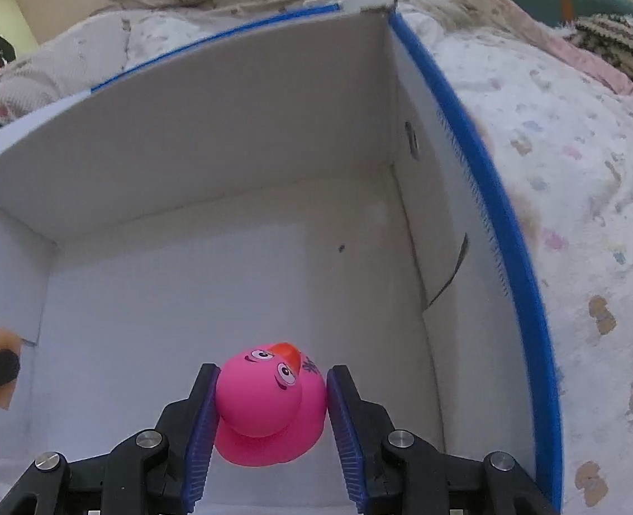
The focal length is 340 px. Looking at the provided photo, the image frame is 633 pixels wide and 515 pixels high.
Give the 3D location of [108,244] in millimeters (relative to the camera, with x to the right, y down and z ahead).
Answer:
(-177, -14, 256)

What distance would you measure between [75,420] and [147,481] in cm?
20.7

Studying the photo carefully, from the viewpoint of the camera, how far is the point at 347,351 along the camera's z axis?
18.8cm

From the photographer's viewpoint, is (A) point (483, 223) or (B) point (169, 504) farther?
(A) point (483, 223)

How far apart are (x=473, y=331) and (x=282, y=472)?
126 mm

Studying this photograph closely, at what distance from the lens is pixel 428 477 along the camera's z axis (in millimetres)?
61

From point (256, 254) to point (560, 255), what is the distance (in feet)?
0.741

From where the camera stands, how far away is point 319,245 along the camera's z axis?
0.219 metres

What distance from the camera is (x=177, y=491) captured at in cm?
5.6

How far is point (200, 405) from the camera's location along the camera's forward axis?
0.278ft

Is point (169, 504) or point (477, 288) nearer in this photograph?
point (169, 504)

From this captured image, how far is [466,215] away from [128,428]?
8.94 inches

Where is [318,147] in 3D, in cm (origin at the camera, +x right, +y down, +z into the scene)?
(0.3, -7.2, 21.8)

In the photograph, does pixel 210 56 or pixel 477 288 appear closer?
pixel 477 288

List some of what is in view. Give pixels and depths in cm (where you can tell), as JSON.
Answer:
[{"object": "patterned bedspread", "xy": [602, 192]}, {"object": "pink rubber duck", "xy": [271, 412], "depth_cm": 9.6}]

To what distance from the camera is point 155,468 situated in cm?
6.1

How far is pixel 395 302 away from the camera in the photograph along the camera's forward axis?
0.640 ft

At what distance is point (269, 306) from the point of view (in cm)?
20.7
